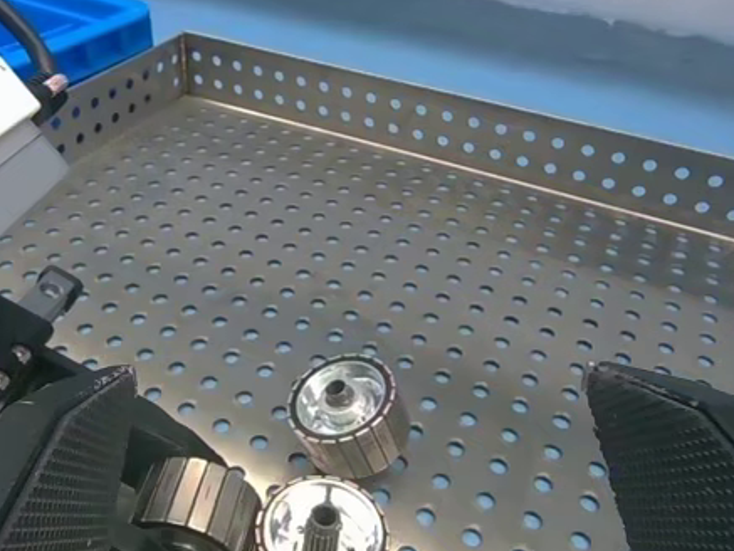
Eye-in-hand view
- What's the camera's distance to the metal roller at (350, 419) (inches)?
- 8.5 inches
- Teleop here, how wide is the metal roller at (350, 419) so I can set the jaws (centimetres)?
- 3.4 centimetres
